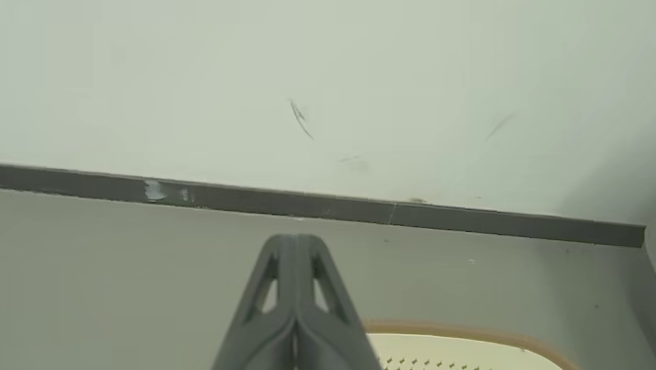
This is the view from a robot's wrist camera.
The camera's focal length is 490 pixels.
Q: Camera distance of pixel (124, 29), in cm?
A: Pixel (124, 29) sits 59.9 centimeters from the camera.
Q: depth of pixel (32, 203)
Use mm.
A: Looking through the camera, pixel (32, 203) is about 724 millimeters away.
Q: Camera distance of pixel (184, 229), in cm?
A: The camera sees pixel (184, 229) at a depth of 74.2 centimeters.
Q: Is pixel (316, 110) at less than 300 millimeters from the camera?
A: no
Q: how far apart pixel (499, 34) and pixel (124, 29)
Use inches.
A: Going straight from pixel (499, 34) to pixel (124, 29) covers 18.1 inches.
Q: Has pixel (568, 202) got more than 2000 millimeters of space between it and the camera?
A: no
